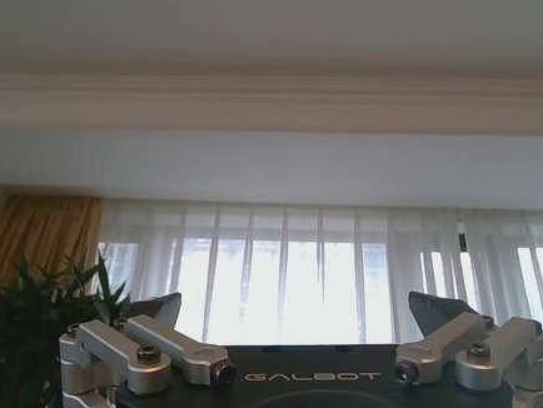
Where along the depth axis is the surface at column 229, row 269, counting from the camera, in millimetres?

The depth is 2569 millimetres.

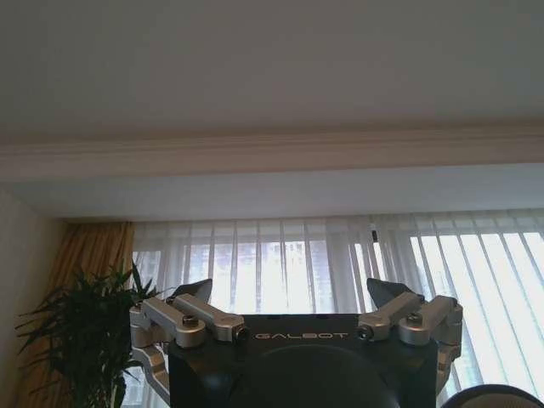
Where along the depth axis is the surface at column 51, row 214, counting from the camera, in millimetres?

The depth is 2364 millimetres.

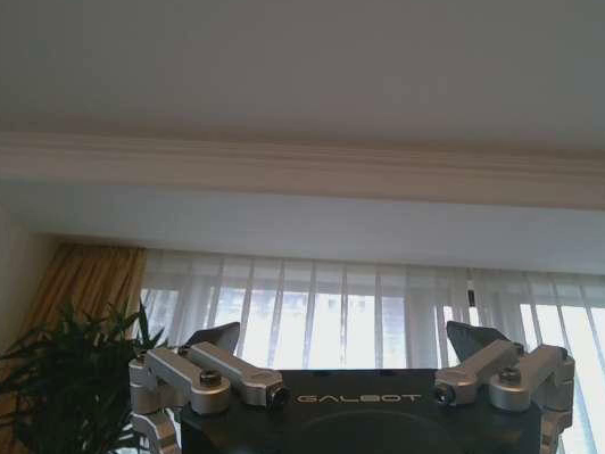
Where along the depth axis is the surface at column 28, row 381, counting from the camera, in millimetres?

The depth is 1621 millimetres.

